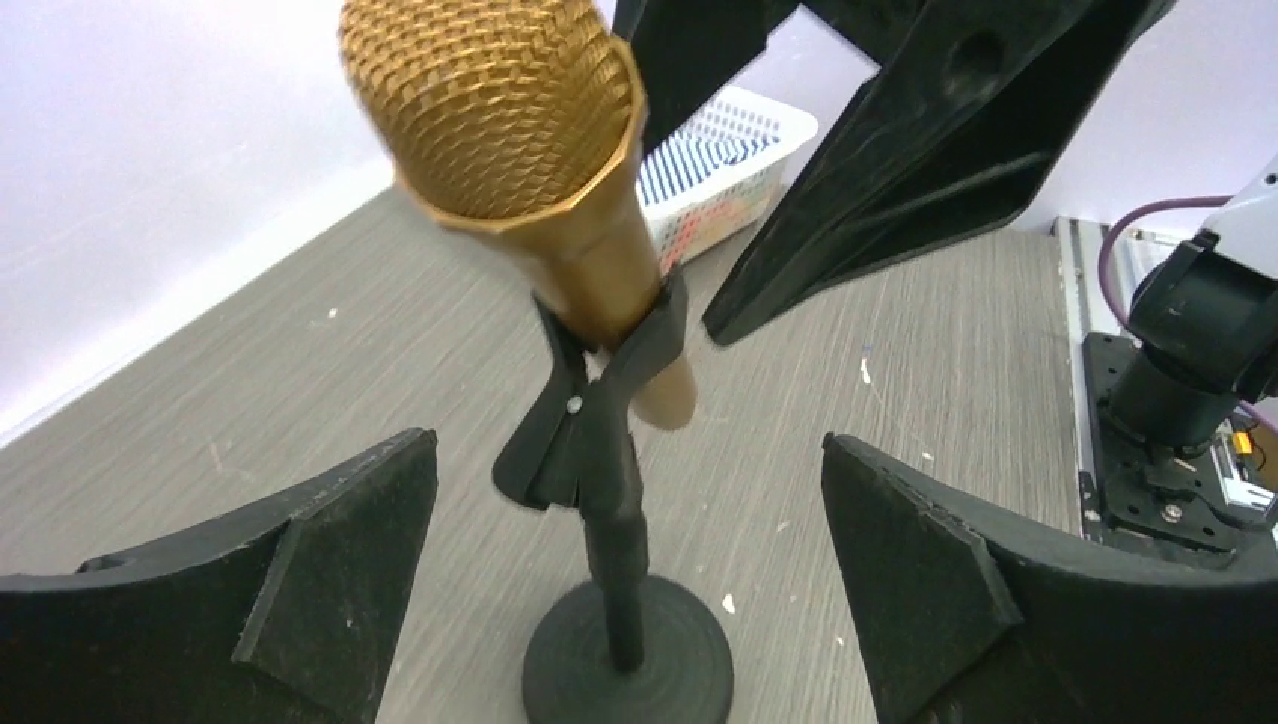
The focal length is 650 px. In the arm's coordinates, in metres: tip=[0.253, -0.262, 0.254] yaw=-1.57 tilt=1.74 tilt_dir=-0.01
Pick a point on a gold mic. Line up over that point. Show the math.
Gold mic: pixel (499, 86)
Going straight down, the gripper lands: below the image
Error right in the image ≈ -0.016 m
Error up in the image ≈ -0.001 m
Image right, in the arm's axes = (cos(yaw), sin(yaw)) = (cos(-1.57), sin(-1.57)) = (0.001, -1.000)
Image up, in the arm's axes = (-sin(yaw), cos(yaw)) = (1.000, 0.001)
Move = error right * image right + error up * image up = -0.016 * (0.001, -1.000) + (-0.001) * (1.000, 0.001) = (-0.001, 0.016) m
Target = tip + move = (0.253, -0.262) + (-0.001, 0.016) = (0.252, -0.246) m
Distance to move = sqrt((-0.001)^2 + 0.016^2) = 0.016 m
Lined up before the move (within 0.02 m)? 0.016 < 0.02, so yes
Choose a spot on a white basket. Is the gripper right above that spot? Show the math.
White basket: pixel (712, 210)
Going straight down, the gripper lands: below the image
Error right in the image ≈ 0.061 m
Error up in the image ≈ 0.412 m
Image right, in the arm's axes = (cos(yaw), sin(yaw)) = (cos(-1.57), sin(-1.57)) = (0.001, -1.000)
Image up, in the arm's axes = (-sin(yaw), cos(yaw)) = (1.000, 0.001)
Move = error right * image right + error up * image up = 0.061 * (0.001, -1.000) + 0.412 * (1.000, 0.001) = (0.412, -0.061) m
Target = tip + move = (0.253, -0.262) + (0.412, -0.061) = (0.665, -0.323) m
Distance to move = sqrt(0.412^2 + (-0.061)^2) = 0.416 m
Lined up (within 0.02 m)? 0.416 >= 0.02, so no
